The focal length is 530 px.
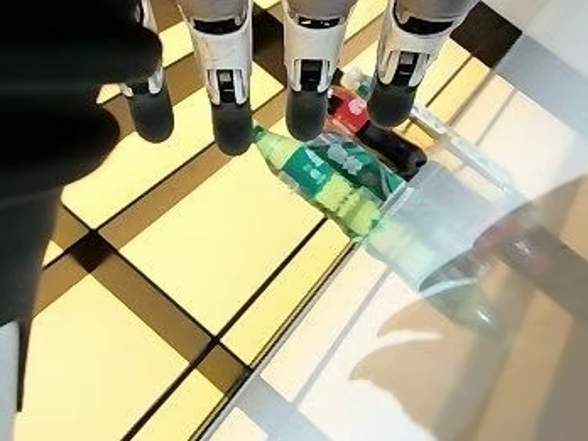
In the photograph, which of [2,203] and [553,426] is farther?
[553,426]

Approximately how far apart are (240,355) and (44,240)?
1.733ft

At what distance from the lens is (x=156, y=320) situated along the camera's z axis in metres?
0.58

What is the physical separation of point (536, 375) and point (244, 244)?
0.54 m

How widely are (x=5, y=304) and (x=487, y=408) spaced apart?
136 mm

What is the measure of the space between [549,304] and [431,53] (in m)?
0.09

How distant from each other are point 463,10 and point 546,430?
0.09 meters

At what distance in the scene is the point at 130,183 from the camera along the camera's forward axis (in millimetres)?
670

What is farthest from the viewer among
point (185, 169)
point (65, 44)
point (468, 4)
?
point (185, 169)

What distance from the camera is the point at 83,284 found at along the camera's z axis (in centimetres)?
56.8

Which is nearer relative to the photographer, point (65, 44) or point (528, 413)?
point (65, 44)

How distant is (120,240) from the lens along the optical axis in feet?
2.02

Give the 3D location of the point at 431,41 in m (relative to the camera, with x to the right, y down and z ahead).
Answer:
(0.032, -0.043, 0.138)

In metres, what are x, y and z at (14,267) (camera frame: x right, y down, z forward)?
(-0.033, 0.005, 0.060)

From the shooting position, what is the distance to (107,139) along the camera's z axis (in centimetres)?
6.6

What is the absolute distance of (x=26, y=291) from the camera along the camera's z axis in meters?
0.07

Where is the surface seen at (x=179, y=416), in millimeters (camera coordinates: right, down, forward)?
(-116, 199, 523)

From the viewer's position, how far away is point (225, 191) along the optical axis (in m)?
0.71

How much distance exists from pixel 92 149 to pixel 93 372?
1.709 feet

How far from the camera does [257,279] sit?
2.127 feet

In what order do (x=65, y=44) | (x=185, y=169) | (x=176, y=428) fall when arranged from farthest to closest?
(x=185, y=169) > (x=176, y=428) > (x=65, y=44)

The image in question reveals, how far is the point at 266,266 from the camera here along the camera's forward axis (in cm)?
66.4

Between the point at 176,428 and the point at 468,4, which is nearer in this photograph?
the point at 468,4
